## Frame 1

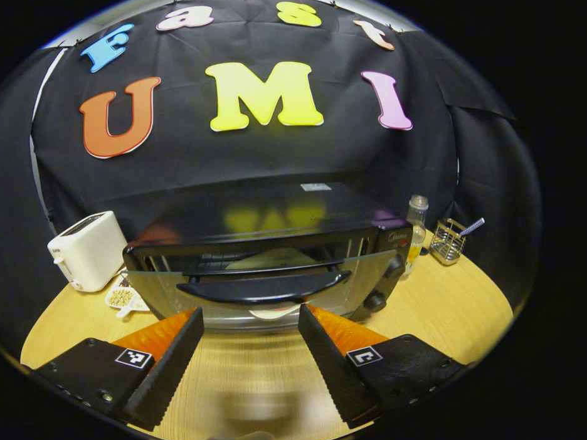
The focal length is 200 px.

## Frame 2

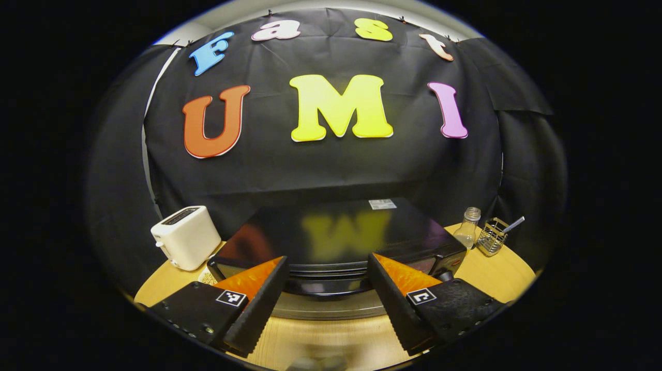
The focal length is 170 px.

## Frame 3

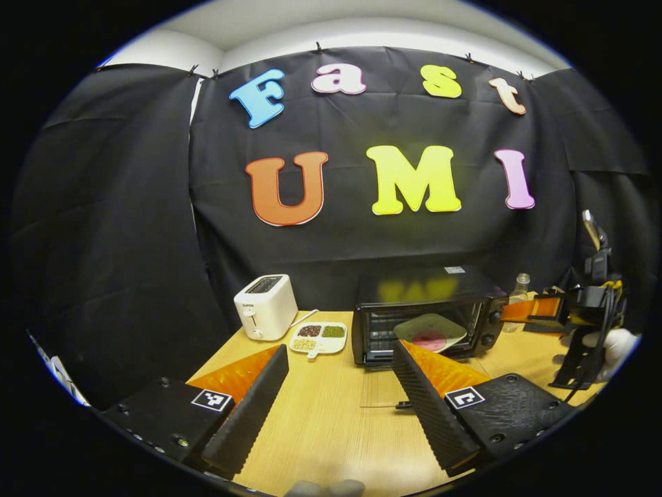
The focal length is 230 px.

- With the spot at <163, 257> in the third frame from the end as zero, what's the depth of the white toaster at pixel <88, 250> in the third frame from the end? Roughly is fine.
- About 0.07 m.
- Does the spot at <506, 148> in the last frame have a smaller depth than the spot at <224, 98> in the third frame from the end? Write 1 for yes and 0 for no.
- 0
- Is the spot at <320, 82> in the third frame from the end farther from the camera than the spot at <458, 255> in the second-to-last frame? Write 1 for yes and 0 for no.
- 1
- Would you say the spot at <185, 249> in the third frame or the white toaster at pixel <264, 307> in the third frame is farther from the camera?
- The spot at <185, 249> in the third frame.
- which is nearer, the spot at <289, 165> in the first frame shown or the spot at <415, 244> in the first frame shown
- The spot at <415, 244> in the first frame shown.
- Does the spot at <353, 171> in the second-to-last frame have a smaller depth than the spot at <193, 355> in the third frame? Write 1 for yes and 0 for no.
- 1
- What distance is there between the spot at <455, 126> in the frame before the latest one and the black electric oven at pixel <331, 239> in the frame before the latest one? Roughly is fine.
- About 0.68 m.
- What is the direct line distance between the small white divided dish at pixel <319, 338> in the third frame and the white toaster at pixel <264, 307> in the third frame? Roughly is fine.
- About 0.17 m.
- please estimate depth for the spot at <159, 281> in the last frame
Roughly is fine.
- About 0.55 m.
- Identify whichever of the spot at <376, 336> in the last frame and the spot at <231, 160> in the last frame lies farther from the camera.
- The spot at <231, 160> in the last frame.
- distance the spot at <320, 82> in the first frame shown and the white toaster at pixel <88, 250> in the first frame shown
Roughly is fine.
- About 0.82 m.
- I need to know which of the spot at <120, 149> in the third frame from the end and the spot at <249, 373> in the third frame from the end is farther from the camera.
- The spot at <120, 149> in the third frame from the end.
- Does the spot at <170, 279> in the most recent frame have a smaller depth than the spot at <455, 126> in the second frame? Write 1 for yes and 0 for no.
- 0
